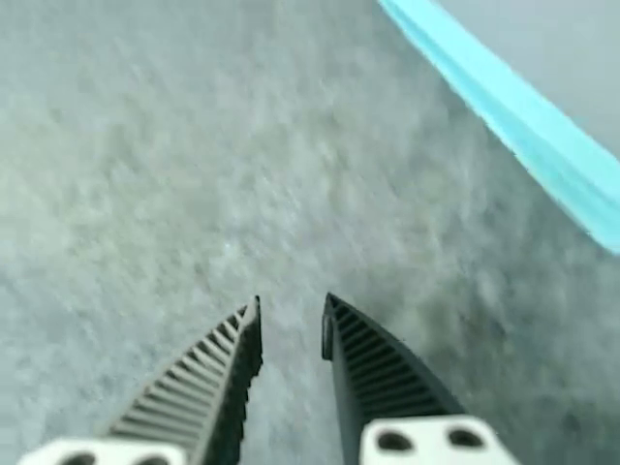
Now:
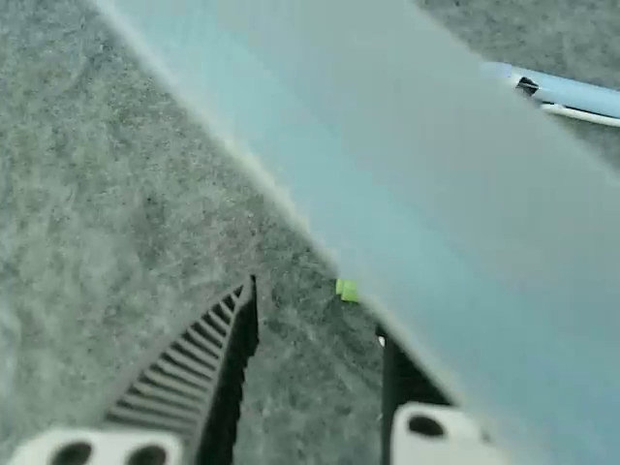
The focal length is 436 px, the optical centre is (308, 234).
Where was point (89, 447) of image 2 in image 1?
on the gripper
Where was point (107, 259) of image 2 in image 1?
[412, 105]
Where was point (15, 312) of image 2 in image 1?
[325, 139]
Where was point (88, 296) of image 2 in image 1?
[391, 134]
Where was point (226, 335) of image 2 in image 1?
on the gripper
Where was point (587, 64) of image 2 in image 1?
out of view
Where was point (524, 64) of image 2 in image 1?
out of view
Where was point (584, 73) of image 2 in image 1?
out of view
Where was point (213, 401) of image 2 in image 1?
on the gripper
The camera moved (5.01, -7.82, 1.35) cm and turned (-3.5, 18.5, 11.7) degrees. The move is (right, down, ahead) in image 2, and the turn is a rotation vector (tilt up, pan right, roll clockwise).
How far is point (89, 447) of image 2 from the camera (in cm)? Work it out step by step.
Same point in image 1: it moves with the camera, so can't triangulate
Depth by eye ≈ 7.2 cm
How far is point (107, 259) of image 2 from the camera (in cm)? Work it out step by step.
Same point in image 1: (412, 105)
Lens distortion: small
Corrected for the turn = (412, 105) rotated by (3.5, -18.5, -11.7) degrees = (240, 73)
Disparity in y = 73 - 259 = -186 px
Pixels from centre = 73 - 234 = -161 px
Depth = (focal length * move down - pixels from centre * move ahead) / disparity = (436 * (-7.82) - (-161) * 1.35) / (-186) = (-3409.52 - (-217.35)) / (-186) = -3192.17 / (-186) = 17.2 cm
